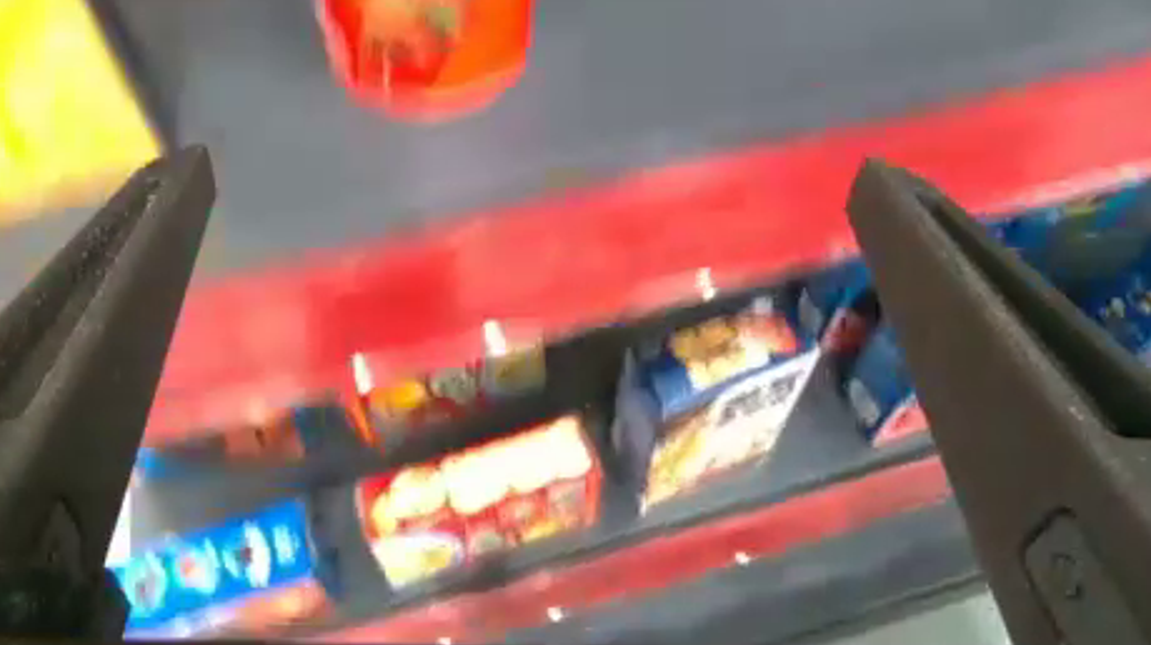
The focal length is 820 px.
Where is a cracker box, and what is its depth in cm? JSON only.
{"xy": [506, 493], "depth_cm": 48.2}
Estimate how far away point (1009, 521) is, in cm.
8.8
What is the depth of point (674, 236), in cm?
24.3
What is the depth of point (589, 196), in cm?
23.7
